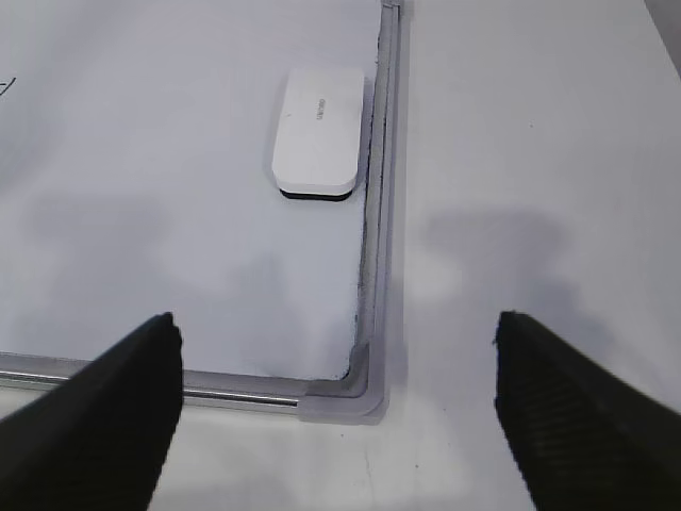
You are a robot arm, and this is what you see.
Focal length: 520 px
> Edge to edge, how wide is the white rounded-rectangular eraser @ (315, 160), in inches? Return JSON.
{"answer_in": 2.4}
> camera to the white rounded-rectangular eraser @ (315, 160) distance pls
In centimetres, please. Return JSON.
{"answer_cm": 37.2}
